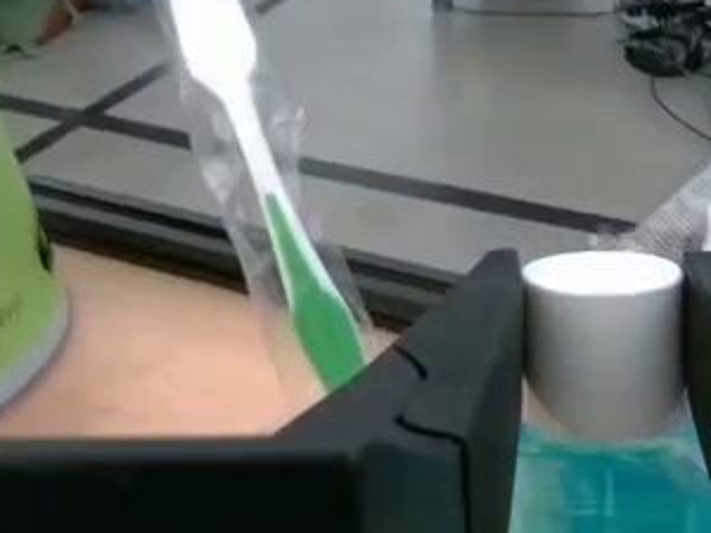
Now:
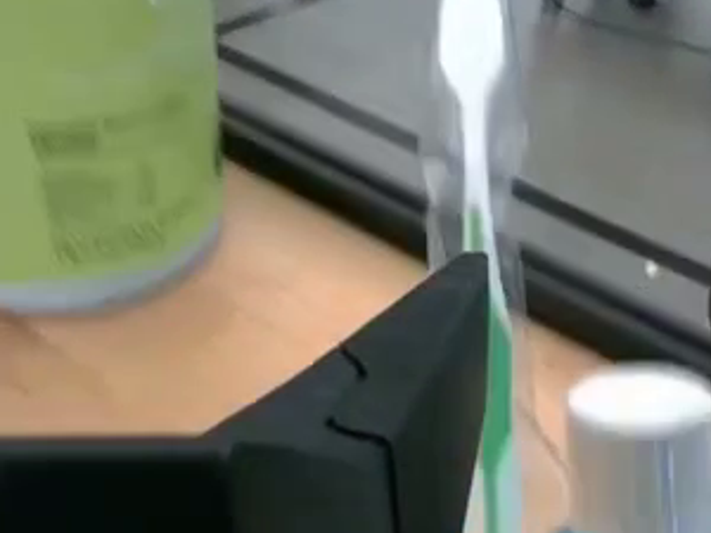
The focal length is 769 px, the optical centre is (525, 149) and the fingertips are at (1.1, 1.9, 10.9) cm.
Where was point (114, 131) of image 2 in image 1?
out of view
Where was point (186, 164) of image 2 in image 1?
out of view
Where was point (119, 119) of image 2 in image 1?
out of view
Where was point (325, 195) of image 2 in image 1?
[182, 258]
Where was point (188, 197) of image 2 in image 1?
[16, 298]
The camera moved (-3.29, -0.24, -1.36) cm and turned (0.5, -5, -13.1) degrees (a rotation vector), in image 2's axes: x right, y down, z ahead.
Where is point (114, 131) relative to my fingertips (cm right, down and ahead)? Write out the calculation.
Same point in image 1: out of view, so can't triangulate
Depth ~ 24.0 cm
Right of the camera = (x - centre x) * depth / focal length = (114 - 525) * 24.0 / 769 = -12.8 cm
Down from the camera = (y - centre y) * depth / focal length = (131 - 149) * 24.0 / 769 = -0.6 cm
From the fingertips = (right, down, depth) - fingertips = (-12.8, -0.6, 24.0) - (1.1, 1.9, 10.9) = (-13.9, -2.5, 13.1) cm
Between the fingers? no
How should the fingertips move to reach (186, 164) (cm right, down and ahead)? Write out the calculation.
Same point in image 1: out of view, so can't triangulate
Depth ~ 26.9 cm
Right of the camera = (x - centre x) * depth / focal length = (186 - 525) * 26.9 / 769 = -11.9 cm
Down from the camera = (y - centre y) * depth / focal length = (164 - 149) * 26.9 / 769 = 0.5 cm
From the fingertips = (right, down, depth) - fingertips = (-11.9, 0.5, 26.9) - (1.1, 1.9, 10.9) = (-13.0, -1.4, 16.0) cm
Between the fingers? no
